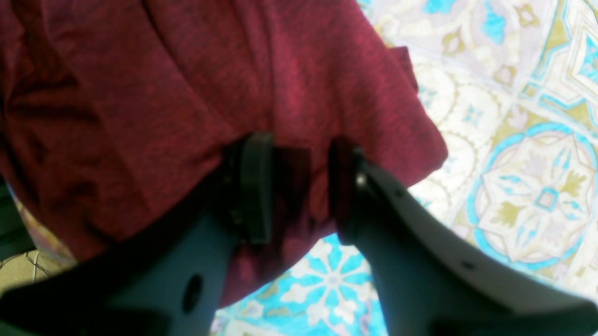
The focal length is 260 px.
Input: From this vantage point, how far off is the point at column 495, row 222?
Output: about 151 mm
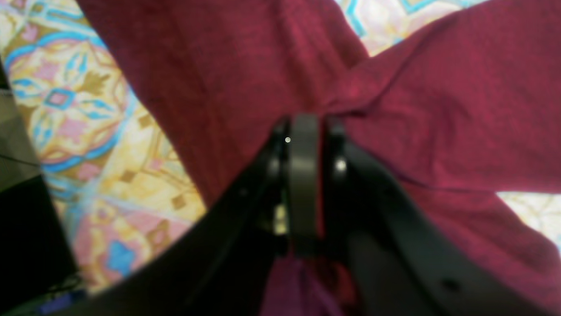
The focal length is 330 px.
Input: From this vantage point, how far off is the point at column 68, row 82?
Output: about 217 mm
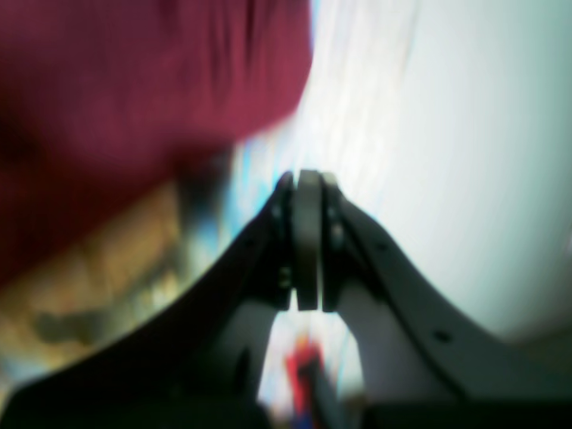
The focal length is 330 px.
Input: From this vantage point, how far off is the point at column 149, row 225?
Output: about 155 mm
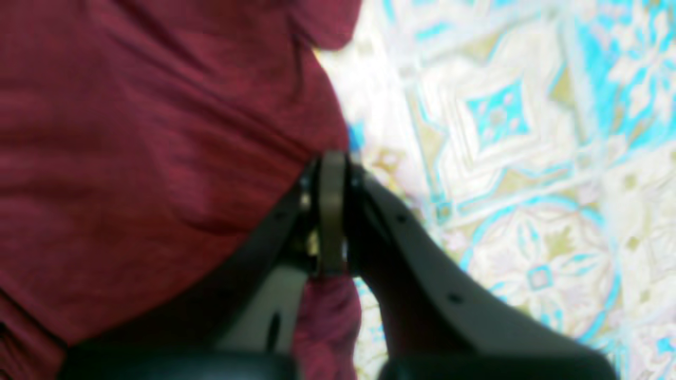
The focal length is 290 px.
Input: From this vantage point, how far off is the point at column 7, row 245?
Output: about 162 mm
